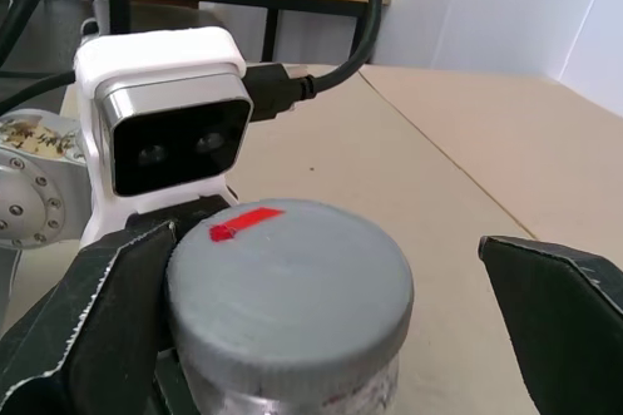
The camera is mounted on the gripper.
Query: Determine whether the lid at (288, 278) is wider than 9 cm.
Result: No
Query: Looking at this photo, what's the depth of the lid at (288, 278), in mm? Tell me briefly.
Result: Seen from the camera, the lid at (288, 278) lies at a depth of 89 mm.
